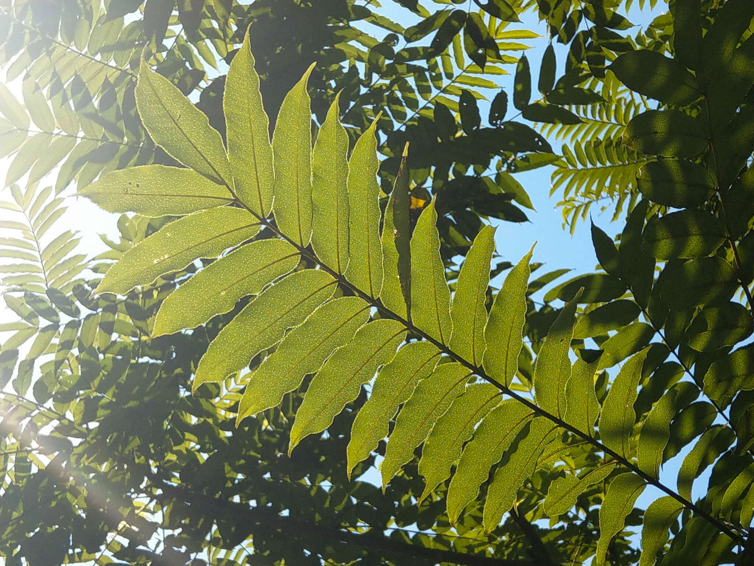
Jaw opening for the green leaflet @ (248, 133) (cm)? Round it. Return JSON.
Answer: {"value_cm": 2}
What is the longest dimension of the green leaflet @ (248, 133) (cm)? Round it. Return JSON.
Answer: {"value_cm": 10}
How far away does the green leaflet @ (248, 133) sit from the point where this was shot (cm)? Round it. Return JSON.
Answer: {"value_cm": 39}
